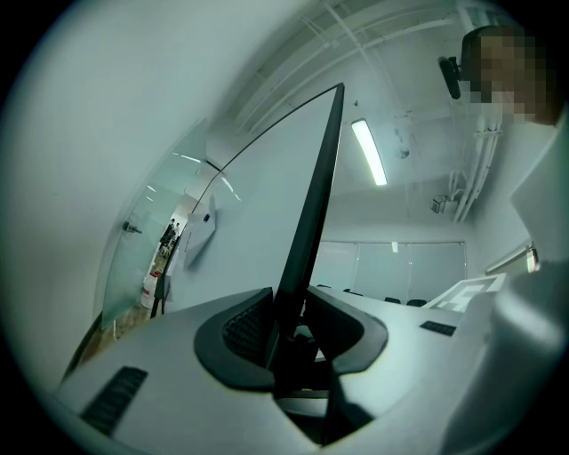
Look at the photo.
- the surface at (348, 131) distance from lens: 1.84m
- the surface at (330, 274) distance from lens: 2.96m
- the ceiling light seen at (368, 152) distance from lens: 1.44m
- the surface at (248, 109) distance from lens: 1.74m
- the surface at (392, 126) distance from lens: 1.39m
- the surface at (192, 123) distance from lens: 1.00m
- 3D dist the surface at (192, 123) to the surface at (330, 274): 3.54m
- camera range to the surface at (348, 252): 2.94m
